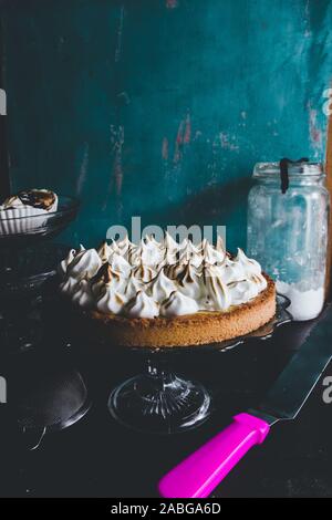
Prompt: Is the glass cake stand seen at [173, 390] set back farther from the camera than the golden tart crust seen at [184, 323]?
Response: Yes.

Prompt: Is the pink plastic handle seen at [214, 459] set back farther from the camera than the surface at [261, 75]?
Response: No.

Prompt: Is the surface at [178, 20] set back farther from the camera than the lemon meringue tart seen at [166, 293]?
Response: Yes.

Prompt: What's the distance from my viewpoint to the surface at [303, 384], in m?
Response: Roughly 0.757 metres from the viewpoint.

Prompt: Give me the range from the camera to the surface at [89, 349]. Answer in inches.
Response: 27.4 inches, roughly.

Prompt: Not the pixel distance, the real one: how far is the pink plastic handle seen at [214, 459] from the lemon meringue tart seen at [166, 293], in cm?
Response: Around 17.9 centimetres, point to point.

